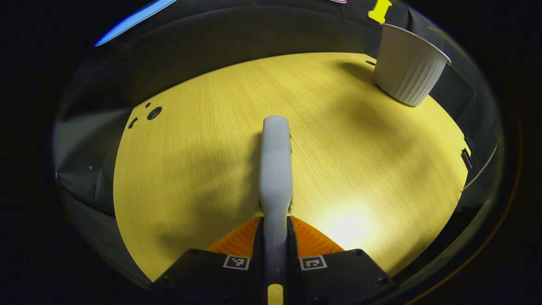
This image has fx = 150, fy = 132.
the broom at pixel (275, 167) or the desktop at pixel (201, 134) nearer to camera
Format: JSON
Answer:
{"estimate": "broom"}
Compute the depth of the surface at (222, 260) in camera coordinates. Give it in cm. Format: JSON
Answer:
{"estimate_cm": 6.2}
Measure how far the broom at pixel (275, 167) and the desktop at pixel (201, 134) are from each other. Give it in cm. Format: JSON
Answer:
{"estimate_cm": 17.5}
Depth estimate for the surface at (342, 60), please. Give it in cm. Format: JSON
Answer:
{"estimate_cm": 42.9}
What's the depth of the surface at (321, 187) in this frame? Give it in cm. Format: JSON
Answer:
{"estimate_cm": 19.4}
